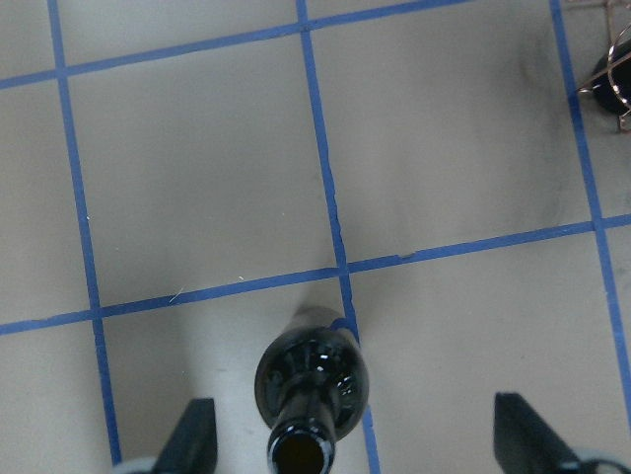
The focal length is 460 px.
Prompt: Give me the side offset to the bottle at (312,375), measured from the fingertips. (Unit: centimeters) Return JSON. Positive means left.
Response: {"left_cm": 1.6}

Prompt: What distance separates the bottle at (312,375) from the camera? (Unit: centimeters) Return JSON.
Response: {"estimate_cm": 26.0}

